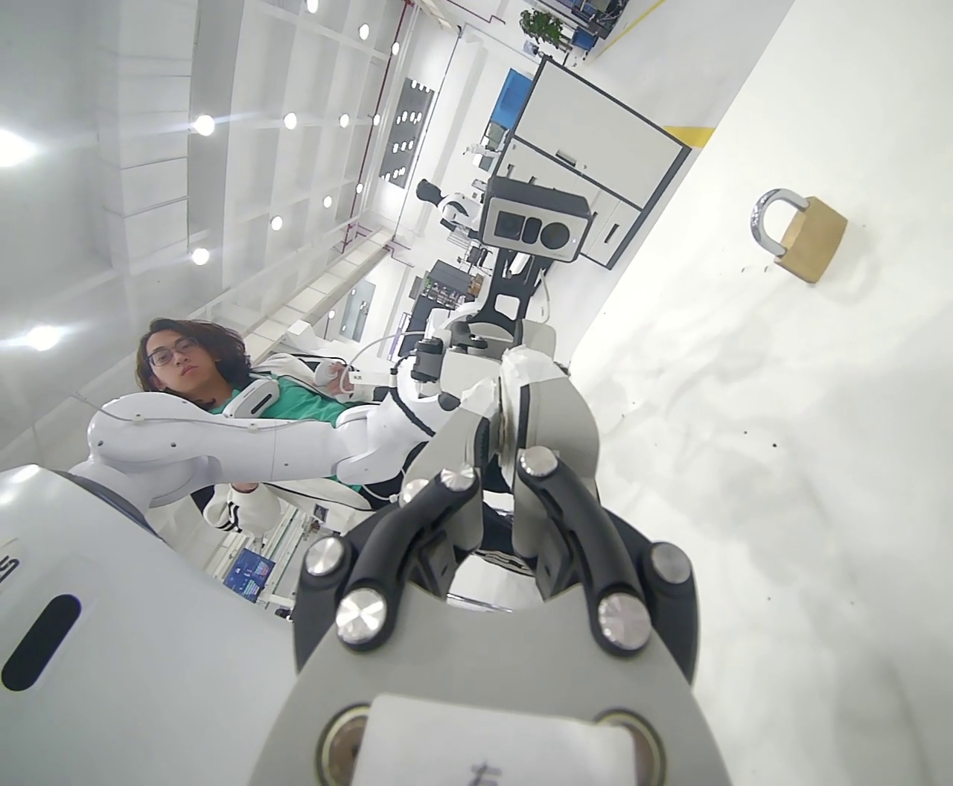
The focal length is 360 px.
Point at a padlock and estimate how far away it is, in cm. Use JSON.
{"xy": [808, 244], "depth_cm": 21.2}
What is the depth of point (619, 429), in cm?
36.8
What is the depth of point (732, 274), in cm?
29.7
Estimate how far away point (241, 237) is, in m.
4.395
